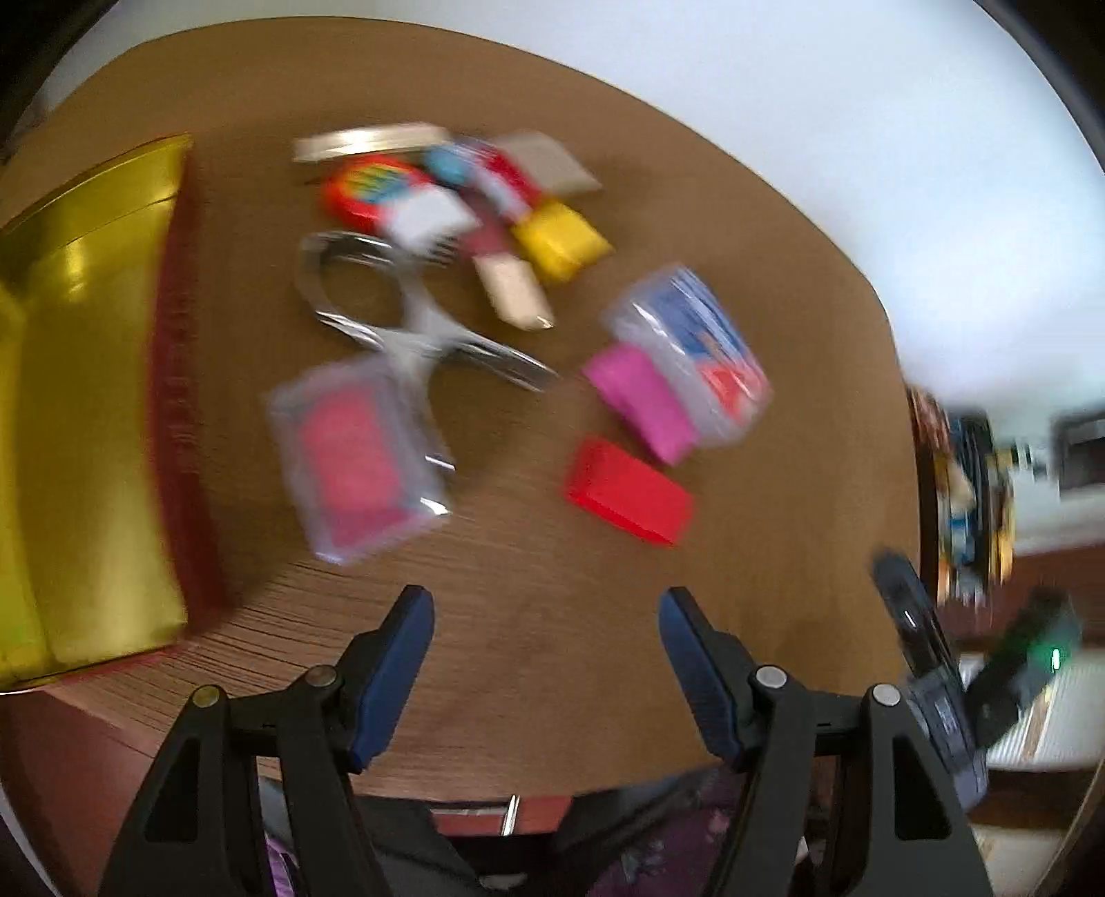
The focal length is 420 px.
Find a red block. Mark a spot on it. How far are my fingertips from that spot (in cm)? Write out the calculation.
Where the fingertips would meet: pixel (543, 582), depth ≈ 13.1 cm
Red block: pixel (629, 493), depth ≈ 18.4 cm
Forward = object depth - fingertip depth = 18.4 - 13.1 = 5.3 cm
Right of the fingertips ≈ 3.8 cm
Down from the fingertips ≈ -2.5 cm
Straight-line distance = √(forward² + right² + down²) = √(5.3² + 3.8² + (-2.5)²) = 7.0 cm
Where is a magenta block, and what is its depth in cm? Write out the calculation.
Position in the image: (643, 400)
Opposite edges: (605, 349), (683, 457)
Apparent size = √((683 - 605)² + (457 - 349)²) = 133 px
Actual size ≈ 6.6 cm
Distance from the camera = focal length · actual size / apparent size = 420 · 6.6 / 133 = 20.8 cm
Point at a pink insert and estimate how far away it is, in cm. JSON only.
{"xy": [357, 451], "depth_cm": 14.9}
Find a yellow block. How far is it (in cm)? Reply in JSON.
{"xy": [559, 237], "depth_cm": 19.1}
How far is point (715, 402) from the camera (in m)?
0.20
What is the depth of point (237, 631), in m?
0.12
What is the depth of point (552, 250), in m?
0.19
